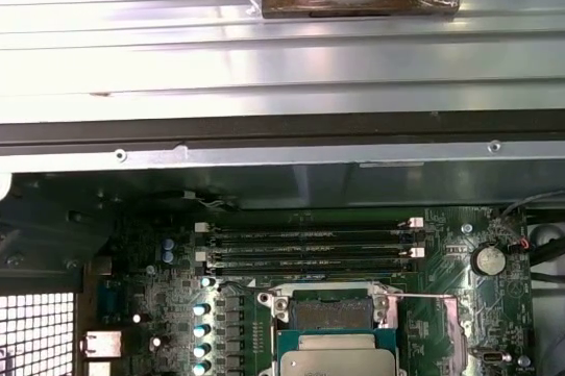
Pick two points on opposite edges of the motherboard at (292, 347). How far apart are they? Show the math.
Physical size ≈ 29.9 cm
Endpoints: (88, 351), (532, 343)
Size in pixels = √((532 - 88)² + (351 - 343)²) = 444 px
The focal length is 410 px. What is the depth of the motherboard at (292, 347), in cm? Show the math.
Distance = focal length · physical size / size in pixels = 410 · 29.9 / 444 = 27.6 cm
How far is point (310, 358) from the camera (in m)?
0.151
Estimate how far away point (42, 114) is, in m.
0.331
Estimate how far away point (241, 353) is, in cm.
29.1
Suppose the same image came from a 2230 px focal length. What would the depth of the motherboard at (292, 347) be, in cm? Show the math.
Distance = focal length · physical size / size in pixels = 2230 · 29.9 / 444 = 150.2 cm
